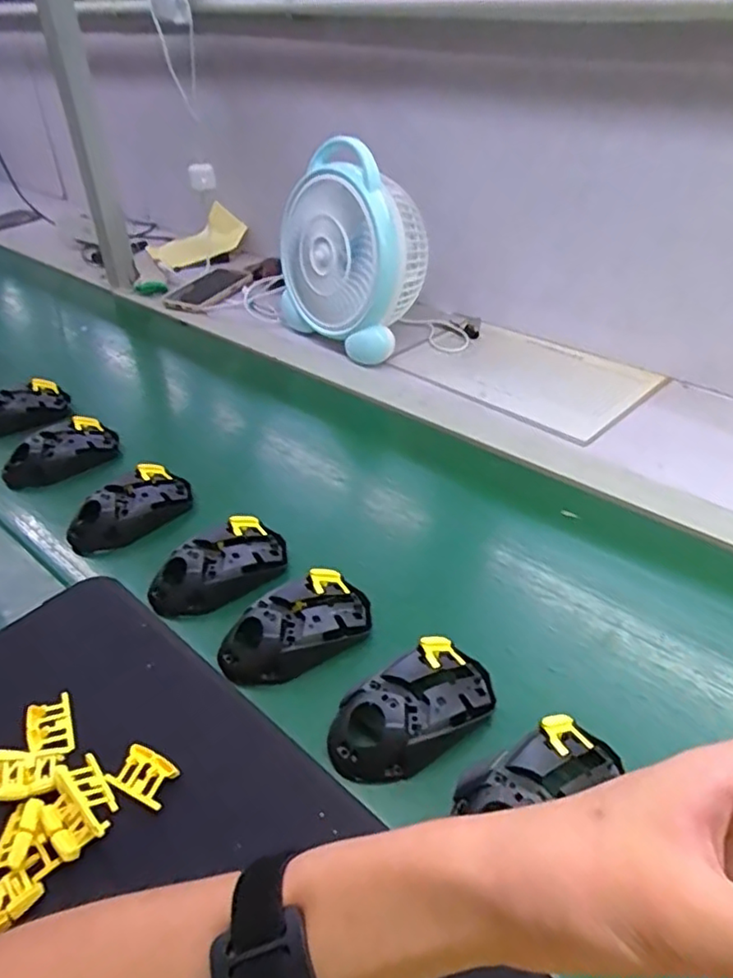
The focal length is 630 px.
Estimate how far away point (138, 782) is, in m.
0.378
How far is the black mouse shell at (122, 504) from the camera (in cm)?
59.3
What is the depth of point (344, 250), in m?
0.807
